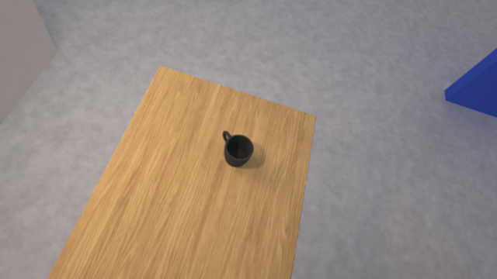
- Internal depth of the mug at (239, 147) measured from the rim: 5.8 cm
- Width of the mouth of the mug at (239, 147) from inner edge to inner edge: 6.8 cm
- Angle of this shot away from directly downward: 31°
